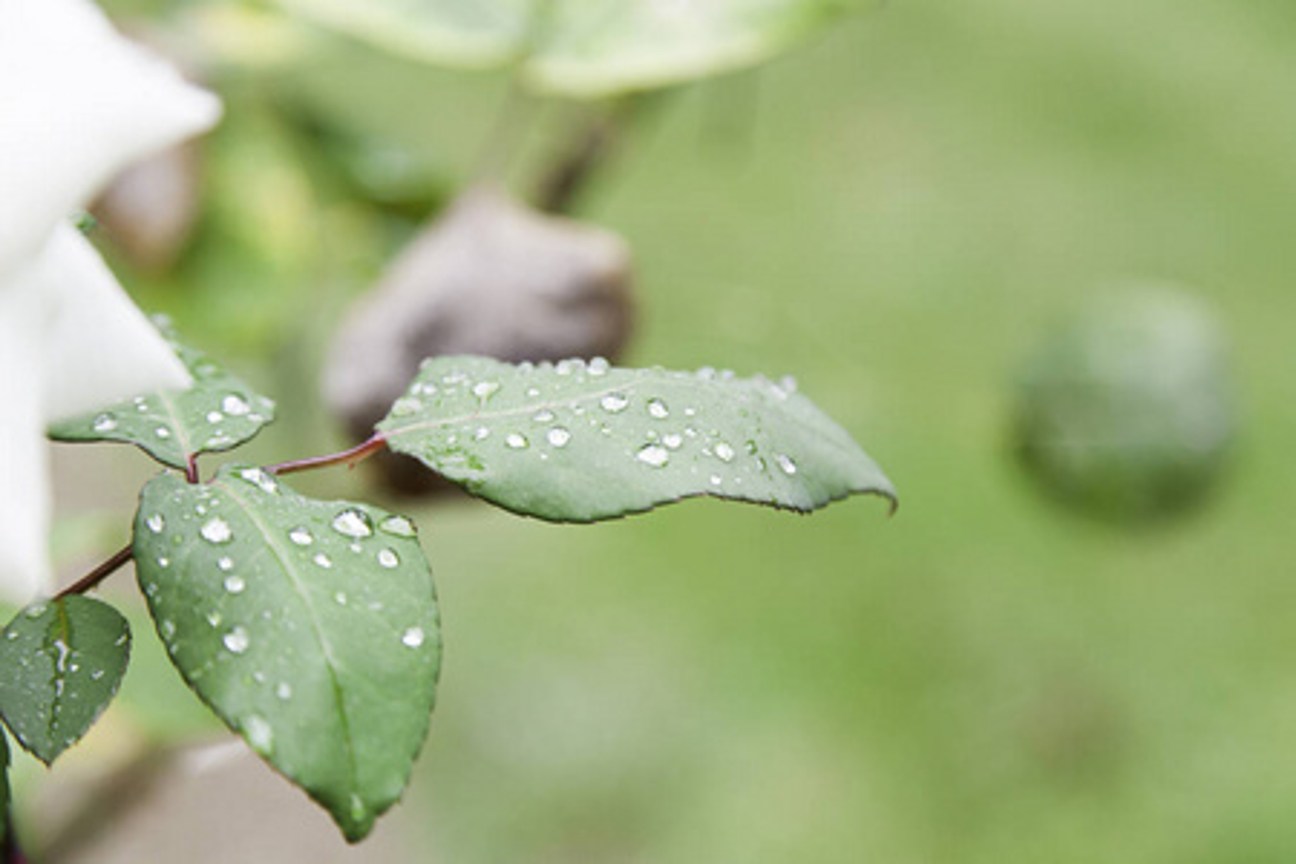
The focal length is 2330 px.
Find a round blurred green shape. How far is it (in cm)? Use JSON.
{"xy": [1127, 407], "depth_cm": 71.5}
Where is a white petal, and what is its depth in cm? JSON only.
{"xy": [93, 335], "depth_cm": 22.1}
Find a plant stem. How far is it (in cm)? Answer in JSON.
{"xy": [332, 459], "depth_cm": 25.4}
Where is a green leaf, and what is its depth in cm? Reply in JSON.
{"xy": [620, 439], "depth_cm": 23.8}
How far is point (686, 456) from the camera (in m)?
0.237
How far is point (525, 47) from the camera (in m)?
0.435
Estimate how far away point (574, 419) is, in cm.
24.1
